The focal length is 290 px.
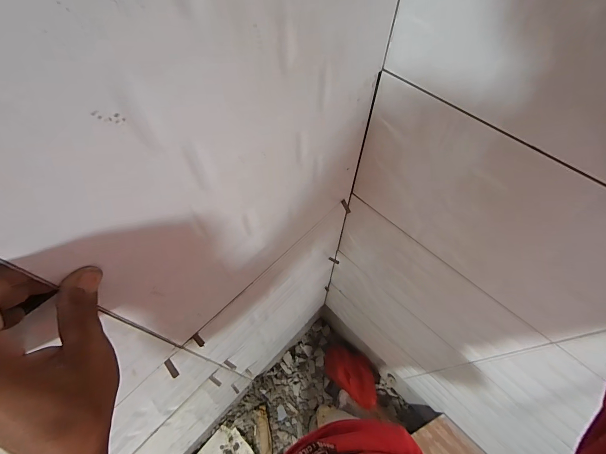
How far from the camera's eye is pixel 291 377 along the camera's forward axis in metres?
1.356

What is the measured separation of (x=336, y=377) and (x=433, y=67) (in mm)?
1301

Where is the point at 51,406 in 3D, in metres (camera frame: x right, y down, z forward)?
(-0.148, 0.106, 0.171)

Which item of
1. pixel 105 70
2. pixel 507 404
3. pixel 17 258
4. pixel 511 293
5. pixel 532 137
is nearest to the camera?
pixel 105 70

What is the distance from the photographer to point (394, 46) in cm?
34.1

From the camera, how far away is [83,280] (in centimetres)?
21.4

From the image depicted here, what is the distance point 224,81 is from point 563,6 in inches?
10.60

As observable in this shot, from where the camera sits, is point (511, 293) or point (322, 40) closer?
point (322, 40)

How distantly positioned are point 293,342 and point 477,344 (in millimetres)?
1011

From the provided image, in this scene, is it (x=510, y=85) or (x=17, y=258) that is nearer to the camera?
(x=17, y=258)

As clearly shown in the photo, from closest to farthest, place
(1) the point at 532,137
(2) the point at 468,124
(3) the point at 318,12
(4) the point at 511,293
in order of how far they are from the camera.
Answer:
(3) the point at 318,12
(1) the point at 532,137
(2) the point at 468,124
(4) the point at 511,293

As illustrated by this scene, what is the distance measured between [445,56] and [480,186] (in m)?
0.166

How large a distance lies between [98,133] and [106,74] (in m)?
0.033

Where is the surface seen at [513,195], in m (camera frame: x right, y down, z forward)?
(0.255, -0.038, 0.353)

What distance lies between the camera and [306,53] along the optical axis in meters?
0.257

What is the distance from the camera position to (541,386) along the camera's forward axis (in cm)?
53.0

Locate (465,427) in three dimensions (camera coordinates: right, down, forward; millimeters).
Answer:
(534, 660, 947)

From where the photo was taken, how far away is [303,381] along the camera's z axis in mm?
1361

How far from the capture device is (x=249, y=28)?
0.654 feet

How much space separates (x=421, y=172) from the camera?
43.2cm

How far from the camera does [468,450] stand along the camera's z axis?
0.968 meters

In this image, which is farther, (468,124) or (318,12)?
(468,124)

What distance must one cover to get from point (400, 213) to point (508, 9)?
0.310 meters
